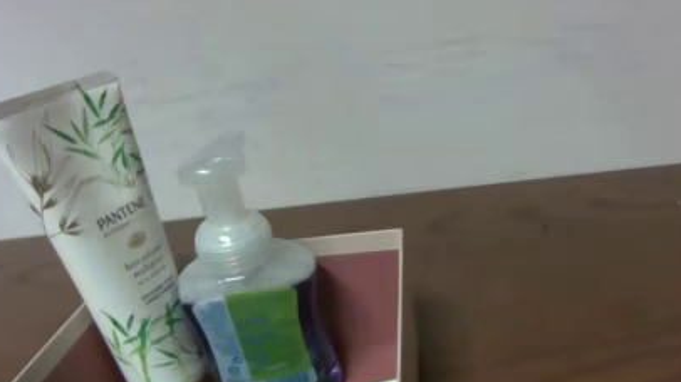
> Turn the picture a quarter turn counterclockwise: would the tube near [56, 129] be above or below the bottle near [247, 285]?
below
> Viewing this image upside down (turned, not mirrored), which side of the tube is the bottle near [247, 285] on, right or left?
left
> If you scatter-plot the objects' pixel coordinates on matplotlib's default y-up axes without inverting them, which of the bottle near [247, 285] or the tube is plotted higher?
the bottle
